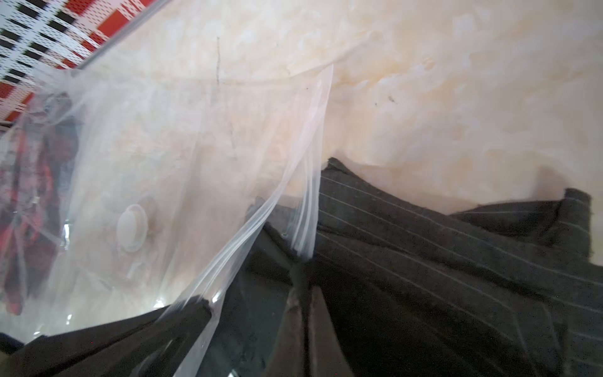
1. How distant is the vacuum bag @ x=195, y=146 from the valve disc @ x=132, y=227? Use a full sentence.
As the crow flies, the valve disc @ x=132, y=227 to the vacuum bag @ x=195, y=146 is 14.0cm.
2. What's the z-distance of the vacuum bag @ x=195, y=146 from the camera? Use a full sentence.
The vacuum bag @ x=195, y=146 is at a depth of 24.6cm.
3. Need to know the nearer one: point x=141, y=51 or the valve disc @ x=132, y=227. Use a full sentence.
Of the valve disc @ x=132, y=227 and point x=141, y=51, the one nearer the lens is the valve disc @ x=132, y=227.
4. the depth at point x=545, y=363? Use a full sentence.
The camera sees point x=545, y=363 at a depth of 9.4cm.
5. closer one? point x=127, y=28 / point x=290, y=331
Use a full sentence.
In the comparison between point x=127, y=28 and point x=290, y=331, the closer to the camera is point x=290, y=331.
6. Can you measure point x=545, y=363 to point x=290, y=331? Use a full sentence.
As the crow flies, point x=545, y=363 to point x=290, y=331 is 11.8cm.
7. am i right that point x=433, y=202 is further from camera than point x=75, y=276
No
